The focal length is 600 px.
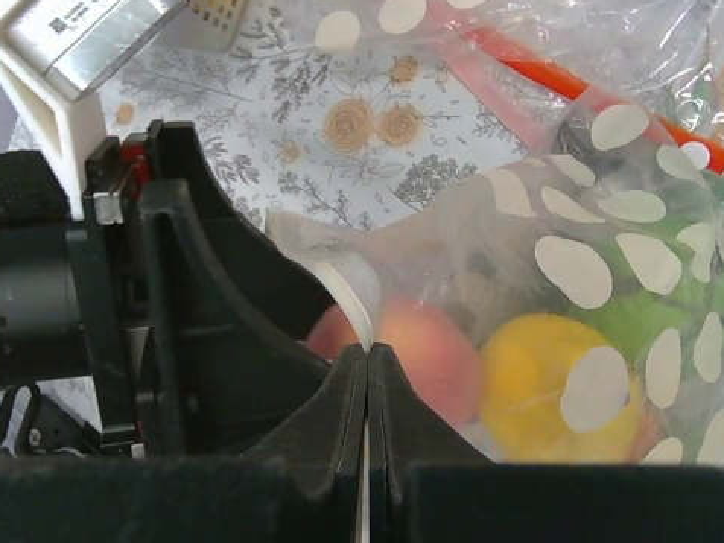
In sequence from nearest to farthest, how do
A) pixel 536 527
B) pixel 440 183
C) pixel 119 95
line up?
pixel 536 527 → pixel 440 183 → pixel 119 95

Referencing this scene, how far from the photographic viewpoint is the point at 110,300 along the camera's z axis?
0.169 meters

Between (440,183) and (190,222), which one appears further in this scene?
(440,183)

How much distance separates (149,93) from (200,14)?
0.424ft

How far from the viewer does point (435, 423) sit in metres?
0.093

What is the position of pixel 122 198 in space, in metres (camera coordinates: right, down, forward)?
(-0.067, -0.020, 0.168)

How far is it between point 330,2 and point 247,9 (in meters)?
0.134

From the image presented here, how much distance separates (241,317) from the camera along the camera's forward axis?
16.1 cm

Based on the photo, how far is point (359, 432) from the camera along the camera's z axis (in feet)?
0.299

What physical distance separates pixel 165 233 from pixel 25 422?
0.526m

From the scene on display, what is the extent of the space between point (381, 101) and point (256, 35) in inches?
5.11

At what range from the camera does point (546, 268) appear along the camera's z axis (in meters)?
0.187

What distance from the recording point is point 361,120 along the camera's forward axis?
428 millimetres

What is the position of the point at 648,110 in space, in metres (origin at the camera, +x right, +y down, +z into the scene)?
(0.158, -0.089, 0.326)

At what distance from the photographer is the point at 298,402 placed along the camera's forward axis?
179 millimetres

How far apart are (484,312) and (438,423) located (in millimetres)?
88

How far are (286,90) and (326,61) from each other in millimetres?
39

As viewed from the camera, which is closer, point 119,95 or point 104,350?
point 104,350

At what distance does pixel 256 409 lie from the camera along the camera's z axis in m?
0.177

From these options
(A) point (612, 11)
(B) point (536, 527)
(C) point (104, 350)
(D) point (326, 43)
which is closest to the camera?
(B) point (536, 527)

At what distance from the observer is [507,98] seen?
1.237ft

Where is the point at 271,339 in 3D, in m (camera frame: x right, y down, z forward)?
(-0.025, 0.019, 0.169)
